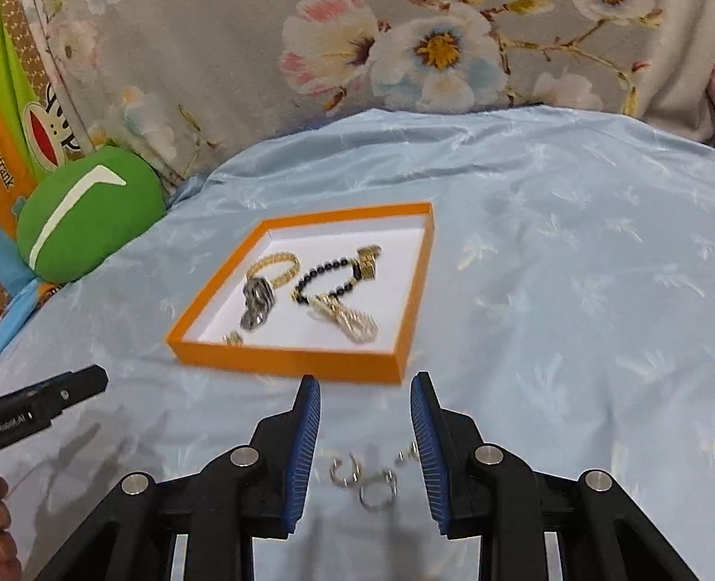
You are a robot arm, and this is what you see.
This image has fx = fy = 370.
**The surface at [339, 362] farther than the surface at [456, 467] by? Roughly is fine.**
162 mm

**For this image, determine the depth of the surface at [304, 523]. Roughly is fine.**
172 mm

**Say the depth of the surface at [301, 500]. Roughly is fine.**
75 mm

**Distance from camera: which is greater, the surface at [543, 211] or the surface at [336, 429]?**
the surface at [543, 211]

**From the camera, how far is the surface at [332, 564]? Roughly is fine.**
150 mm

